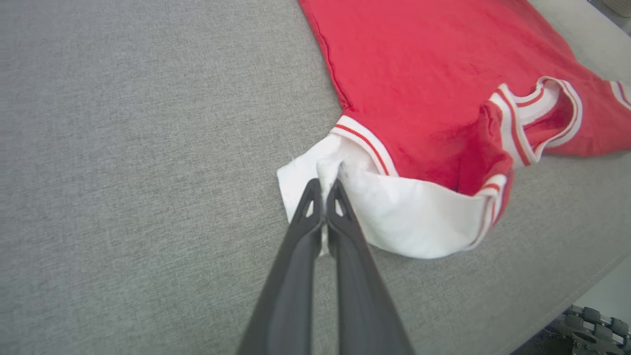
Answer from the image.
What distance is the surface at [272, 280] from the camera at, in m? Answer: About 0.061 meters.
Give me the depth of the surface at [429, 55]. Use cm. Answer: Close to 22.3 centimeters.
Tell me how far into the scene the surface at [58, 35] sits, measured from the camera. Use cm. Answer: Maybe 18.4 centimeters.
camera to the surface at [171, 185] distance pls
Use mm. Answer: Its depth is about 147 millimeters.
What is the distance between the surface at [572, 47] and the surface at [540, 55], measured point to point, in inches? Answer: Approximately 3.9 inches.
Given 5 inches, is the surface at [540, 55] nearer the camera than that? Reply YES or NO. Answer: NO
